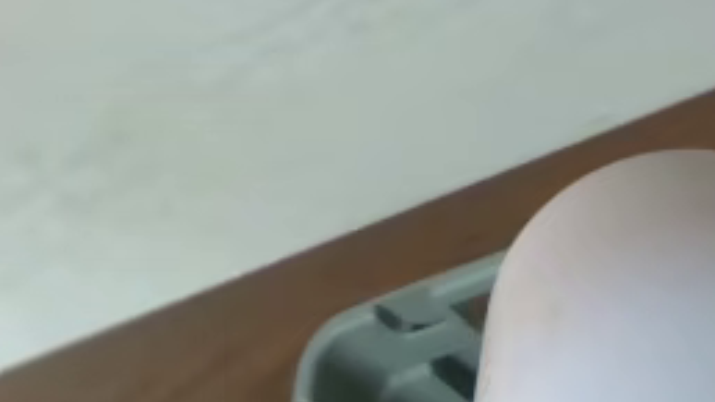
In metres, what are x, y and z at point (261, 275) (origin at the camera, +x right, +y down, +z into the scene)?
(-0.066, 0.054, 0.644)

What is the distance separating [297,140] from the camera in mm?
545

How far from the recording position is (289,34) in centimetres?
48.6

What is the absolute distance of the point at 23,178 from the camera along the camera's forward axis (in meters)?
0.608

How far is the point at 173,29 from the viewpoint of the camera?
49.5 centimetres

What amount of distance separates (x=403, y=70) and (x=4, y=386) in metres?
0.515

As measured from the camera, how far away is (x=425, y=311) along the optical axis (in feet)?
1.243

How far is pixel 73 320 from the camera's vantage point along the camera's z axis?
741mm

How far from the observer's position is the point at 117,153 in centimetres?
57.8

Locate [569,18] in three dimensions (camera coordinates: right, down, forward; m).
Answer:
(0.107, -0.091, 0.450)

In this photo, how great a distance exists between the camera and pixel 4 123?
571mm

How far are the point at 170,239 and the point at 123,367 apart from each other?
0.404ft

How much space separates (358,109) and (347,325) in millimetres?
167

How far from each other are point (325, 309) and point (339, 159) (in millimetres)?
97

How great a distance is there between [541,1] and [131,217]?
32.2cm

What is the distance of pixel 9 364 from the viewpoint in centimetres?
81.1

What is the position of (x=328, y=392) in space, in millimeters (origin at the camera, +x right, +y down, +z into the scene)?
(-12, 83, 387)
